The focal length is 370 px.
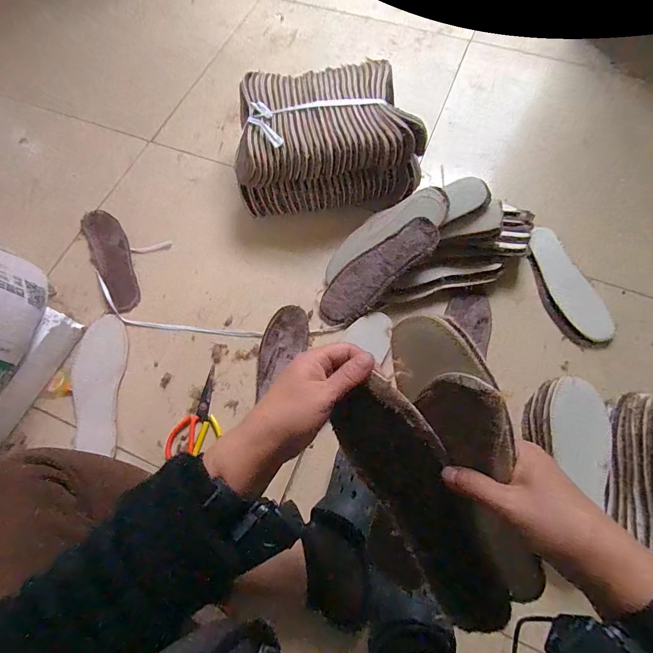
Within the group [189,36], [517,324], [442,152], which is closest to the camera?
[517,324]

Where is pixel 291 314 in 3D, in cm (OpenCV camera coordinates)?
(-6.3, -2.2, 67.0)

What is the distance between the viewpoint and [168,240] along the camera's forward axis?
2.496 feet

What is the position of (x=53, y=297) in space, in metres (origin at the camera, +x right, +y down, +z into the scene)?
(-0.533, -0.057, 0.720)

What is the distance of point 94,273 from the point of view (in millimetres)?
740

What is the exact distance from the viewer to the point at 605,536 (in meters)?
0.229

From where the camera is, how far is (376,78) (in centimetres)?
69.9

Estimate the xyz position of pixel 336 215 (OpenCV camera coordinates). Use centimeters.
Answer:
(2.1, -22.8, 75.7)

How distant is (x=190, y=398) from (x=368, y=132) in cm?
55.7

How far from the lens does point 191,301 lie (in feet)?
2.323

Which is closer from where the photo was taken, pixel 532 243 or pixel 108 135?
pixel 532 243

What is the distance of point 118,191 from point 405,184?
2.073ft

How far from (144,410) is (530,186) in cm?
89.4

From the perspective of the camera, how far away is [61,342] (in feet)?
2.142

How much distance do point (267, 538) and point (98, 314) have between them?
23.91 inches

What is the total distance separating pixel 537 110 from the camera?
85.7 cm

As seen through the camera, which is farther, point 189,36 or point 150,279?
point 189,36

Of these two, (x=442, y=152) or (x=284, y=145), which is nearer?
(x=284, y=145)

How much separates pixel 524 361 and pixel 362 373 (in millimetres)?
457

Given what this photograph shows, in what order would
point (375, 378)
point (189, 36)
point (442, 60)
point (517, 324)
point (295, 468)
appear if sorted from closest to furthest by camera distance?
point (375, 378) < point (295, 468) < point (517, 324) < point (442, 60) < point (189, 36)

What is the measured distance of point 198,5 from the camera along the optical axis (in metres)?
1.069

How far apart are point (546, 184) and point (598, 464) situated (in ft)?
1.913

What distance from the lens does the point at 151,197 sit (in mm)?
819
